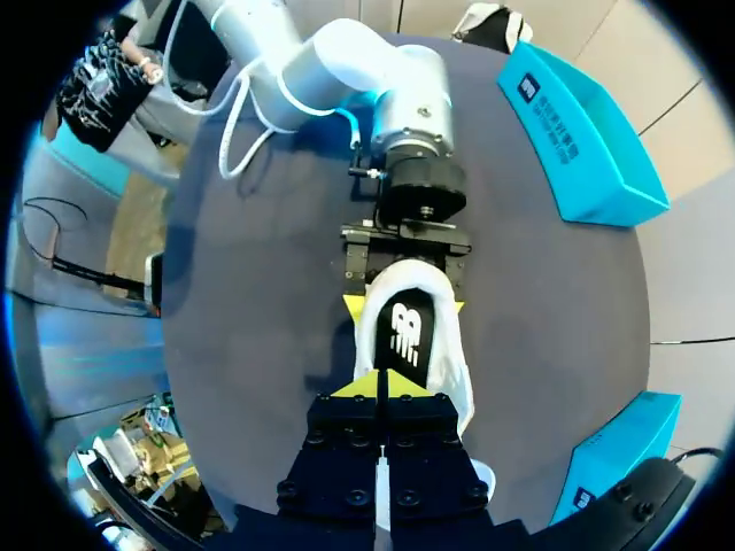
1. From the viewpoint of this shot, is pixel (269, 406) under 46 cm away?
yes
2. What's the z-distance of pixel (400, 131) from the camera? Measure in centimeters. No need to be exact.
roughly 21 cm
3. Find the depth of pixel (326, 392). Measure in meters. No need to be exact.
roughly 0.25 m
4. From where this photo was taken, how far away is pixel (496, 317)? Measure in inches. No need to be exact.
roughly 11 in
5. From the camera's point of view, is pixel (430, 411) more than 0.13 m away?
no
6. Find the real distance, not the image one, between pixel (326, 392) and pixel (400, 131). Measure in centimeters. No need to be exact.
roughly 29 cm
